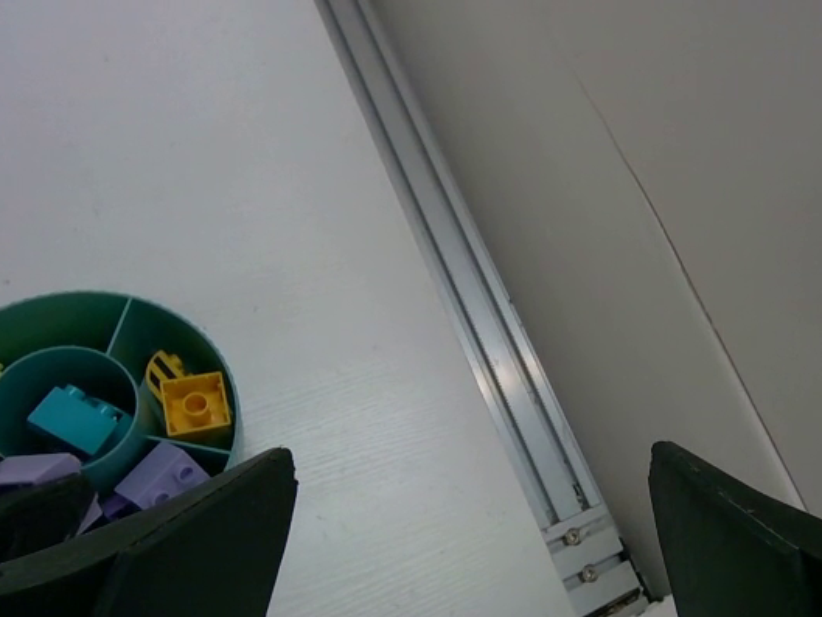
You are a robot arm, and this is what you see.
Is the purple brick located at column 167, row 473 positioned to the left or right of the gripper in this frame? Left
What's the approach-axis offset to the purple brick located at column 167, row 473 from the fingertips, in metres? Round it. 0.07 metres
